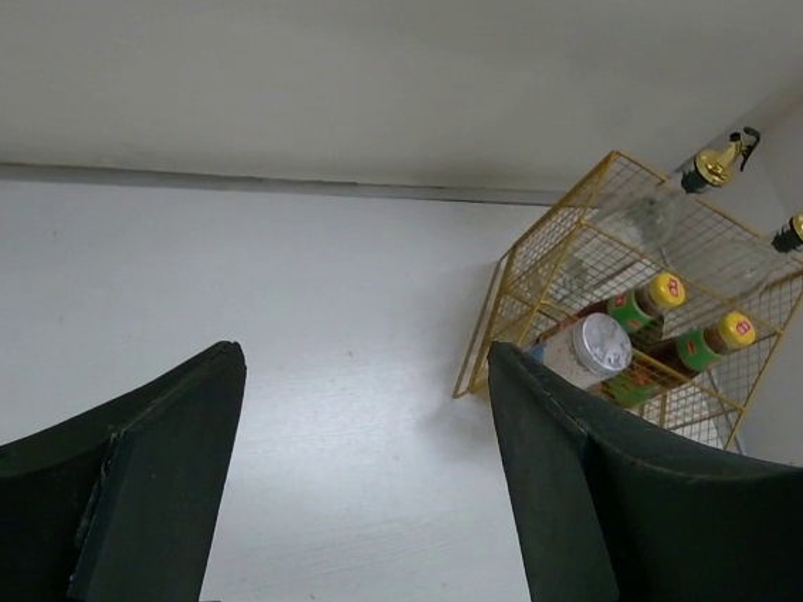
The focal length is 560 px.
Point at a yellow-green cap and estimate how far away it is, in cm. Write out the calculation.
Pixel: (738, 331)
Edge pixels: (725, 317), (748, 344)
Span in the image = √((748 − 725)² + (344 − 317)²) = 35 px
Physical span ≈ 3.1 cm
Depth = focal length × physical span ÷ span in the image = 560 × 3.1 ÷ 35 = 49.6 cm
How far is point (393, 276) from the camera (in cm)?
68.2
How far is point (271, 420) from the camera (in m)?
0.561
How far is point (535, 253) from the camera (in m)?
0.723
